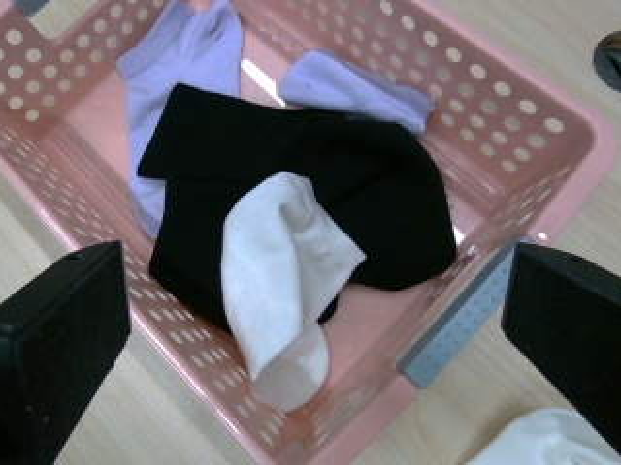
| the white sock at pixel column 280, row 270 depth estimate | 9 inches |
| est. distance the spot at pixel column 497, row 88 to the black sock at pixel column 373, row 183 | 3 inches |
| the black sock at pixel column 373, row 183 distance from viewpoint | 10 inches |
